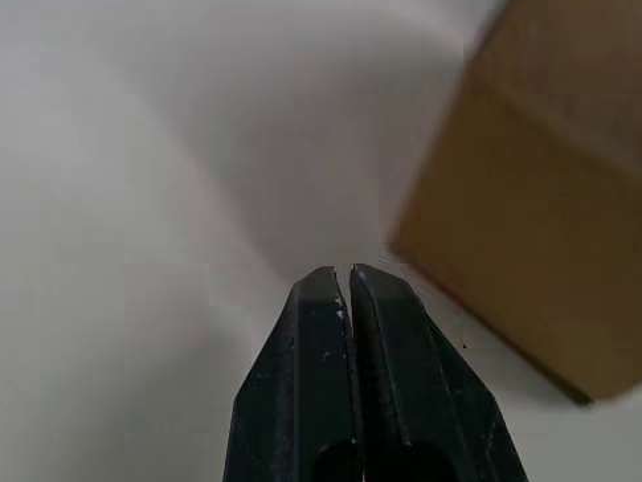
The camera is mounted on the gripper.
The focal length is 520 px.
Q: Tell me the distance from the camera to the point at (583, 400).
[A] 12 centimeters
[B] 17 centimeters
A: [A]
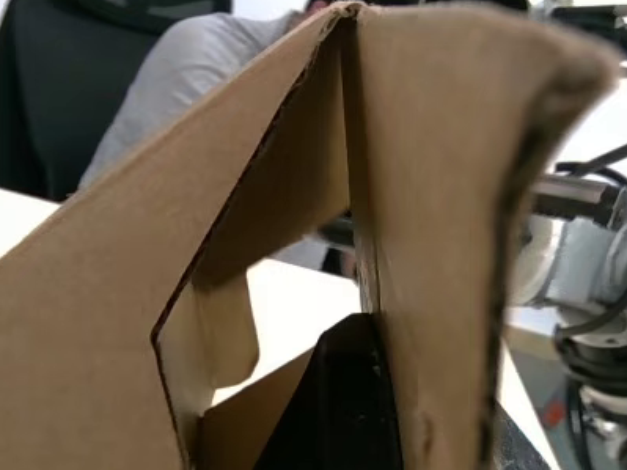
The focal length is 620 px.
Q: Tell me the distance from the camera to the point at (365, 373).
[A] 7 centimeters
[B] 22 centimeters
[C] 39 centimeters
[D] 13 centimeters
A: [A]
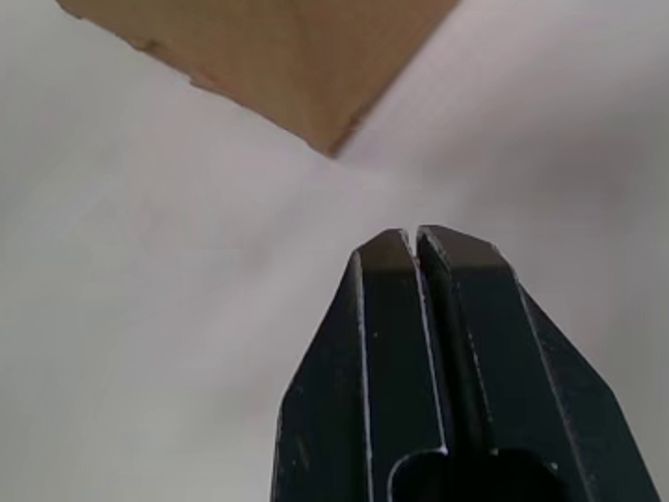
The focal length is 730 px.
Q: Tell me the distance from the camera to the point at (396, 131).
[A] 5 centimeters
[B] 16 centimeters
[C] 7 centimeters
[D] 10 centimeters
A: [B]
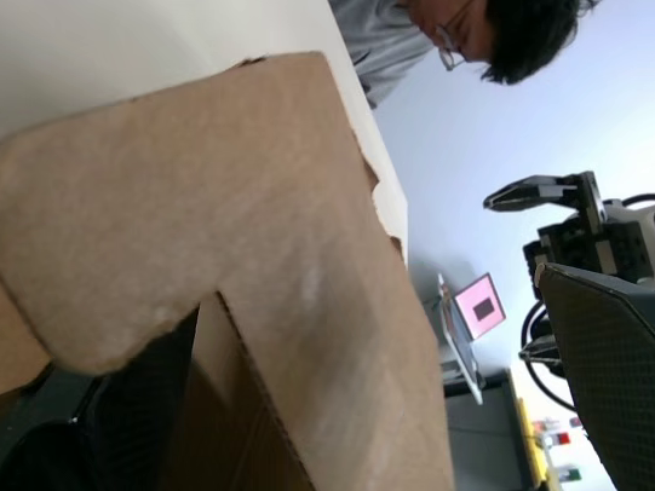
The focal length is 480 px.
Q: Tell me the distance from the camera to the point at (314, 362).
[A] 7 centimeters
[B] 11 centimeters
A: [A]
